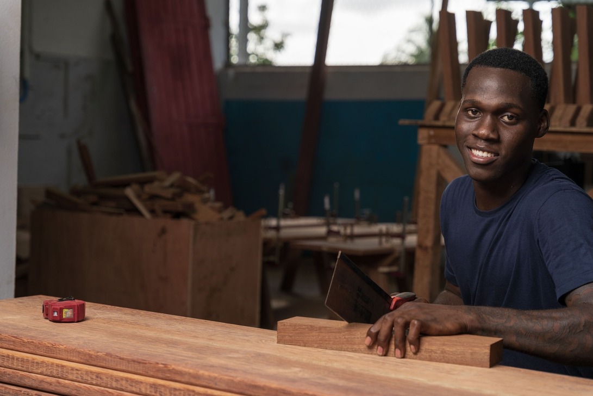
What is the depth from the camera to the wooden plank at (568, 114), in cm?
381.4
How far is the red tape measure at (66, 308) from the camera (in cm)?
213.7
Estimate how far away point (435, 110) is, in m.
4.219
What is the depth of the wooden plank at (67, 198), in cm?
595.7
